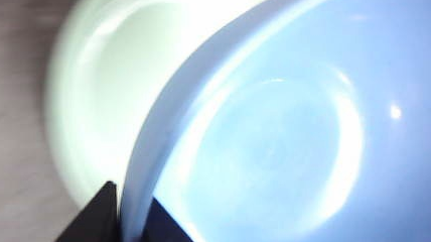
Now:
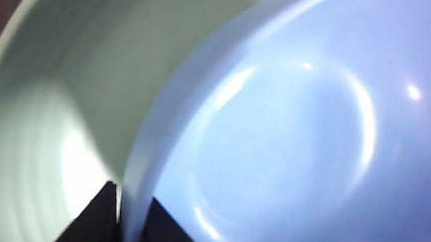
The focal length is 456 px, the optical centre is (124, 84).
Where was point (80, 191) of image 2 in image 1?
[100, 108]
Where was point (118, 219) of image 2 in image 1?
on the gripper
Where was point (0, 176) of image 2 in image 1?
[67, 87]
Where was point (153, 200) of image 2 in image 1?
on the gripper
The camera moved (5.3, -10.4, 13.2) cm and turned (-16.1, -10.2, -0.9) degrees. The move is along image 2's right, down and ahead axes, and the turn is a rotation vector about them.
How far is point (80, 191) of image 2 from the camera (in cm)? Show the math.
In image 1: (100, 108)
Lens distortion: small
Without the rotation = (100, 108) rotated by (16.1, 10.2, 0.9) degrees = (183, -22)
Parallax in y = -22 - 191 = -213 px
Pixels from centre = -22 - 84 = -106 px
Depth = (focal length · move down - pixels from centre · move ahead) / parallax = (456 · (-10.4) - (-106) · 13.2) / (-213) = (-4742.4 - (-1399.2)) / (-213) = -3343.2 / (-213) = 15.7 cm
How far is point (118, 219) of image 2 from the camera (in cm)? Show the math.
In image 1: it moves with the camera, so can't triangulate
Depth ≈ 10.4 cm
